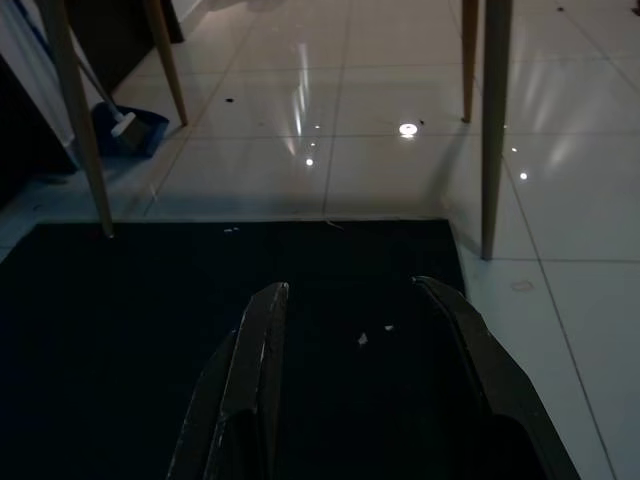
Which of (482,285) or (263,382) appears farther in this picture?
(482,285)

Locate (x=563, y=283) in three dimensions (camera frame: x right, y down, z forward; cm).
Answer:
(56.8, 11.1, 95.2)

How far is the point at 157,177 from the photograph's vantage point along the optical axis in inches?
54.02

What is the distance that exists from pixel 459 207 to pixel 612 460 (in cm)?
65.5

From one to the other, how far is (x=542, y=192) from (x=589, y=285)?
32.6cm

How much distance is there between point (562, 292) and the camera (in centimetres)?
93.7

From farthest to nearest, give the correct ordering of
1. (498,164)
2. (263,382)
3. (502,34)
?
(498,164) → (502,34) → (263,382)

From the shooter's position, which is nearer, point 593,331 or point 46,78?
point 593,331

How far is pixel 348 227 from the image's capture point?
113.3 cm

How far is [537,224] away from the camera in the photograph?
1085 millimetres

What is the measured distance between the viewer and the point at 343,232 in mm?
1122

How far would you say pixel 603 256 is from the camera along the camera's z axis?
99.7 centimetres

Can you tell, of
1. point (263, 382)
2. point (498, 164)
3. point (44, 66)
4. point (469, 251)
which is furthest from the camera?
point (44, 66)

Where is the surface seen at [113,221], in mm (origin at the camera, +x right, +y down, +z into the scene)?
(-624, -44, 1234)

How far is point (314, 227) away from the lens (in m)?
1.144

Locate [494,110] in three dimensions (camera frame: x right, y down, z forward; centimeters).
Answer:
(33.9, -24.4, 79.4)

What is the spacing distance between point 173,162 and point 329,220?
63.6cm

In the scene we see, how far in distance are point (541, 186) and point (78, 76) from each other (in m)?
1.228

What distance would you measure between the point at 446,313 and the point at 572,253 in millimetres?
1098

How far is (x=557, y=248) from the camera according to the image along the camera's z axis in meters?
1.025

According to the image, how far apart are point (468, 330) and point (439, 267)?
3.166ft

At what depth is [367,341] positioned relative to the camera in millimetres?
883

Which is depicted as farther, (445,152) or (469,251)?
(445,152)
